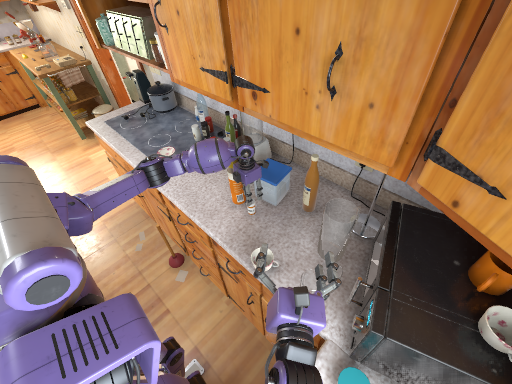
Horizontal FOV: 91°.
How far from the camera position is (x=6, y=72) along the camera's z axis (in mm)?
3817

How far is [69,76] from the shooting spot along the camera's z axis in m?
2.993

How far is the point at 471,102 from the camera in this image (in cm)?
45.3

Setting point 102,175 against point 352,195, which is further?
point 102,175

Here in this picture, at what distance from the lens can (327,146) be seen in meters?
0.793

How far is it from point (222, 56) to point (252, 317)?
1.343 metres

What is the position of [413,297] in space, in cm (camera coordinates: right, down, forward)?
(38.1, 25.5, 61.2)

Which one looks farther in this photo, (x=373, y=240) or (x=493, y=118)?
(x=373, y=240)

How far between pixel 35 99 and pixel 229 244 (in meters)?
5.067

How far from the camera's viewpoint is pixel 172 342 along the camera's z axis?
117.1 cm

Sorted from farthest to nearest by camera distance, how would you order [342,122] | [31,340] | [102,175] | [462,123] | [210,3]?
[102,175], [210,3], [342,122], [462,123], [31,340]

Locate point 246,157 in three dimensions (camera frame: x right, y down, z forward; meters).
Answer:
(-0.034, -0.122, 0.896)

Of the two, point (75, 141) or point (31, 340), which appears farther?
point (75, 141)

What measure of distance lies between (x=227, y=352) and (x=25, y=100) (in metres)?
5.037

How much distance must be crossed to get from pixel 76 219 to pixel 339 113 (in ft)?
2.415

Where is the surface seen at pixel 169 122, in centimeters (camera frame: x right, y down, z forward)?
(-62.1, -49.9, 181.8)

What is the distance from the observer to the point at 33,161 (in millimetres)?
3195

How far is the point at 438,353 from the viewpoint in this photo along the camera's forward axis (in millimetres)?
529

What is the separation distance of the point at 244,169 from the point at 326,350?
2.133ft

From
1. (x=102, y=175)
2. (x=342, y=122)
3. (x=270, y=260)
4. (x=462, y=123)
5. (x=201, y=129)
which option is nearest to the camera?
(x=462, y=123)

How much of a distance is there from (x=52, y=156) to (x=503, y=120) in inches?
163.53

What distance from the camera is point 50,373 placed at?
32.4 cm

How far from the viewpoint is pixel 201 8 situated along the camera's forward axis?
0.831 metres
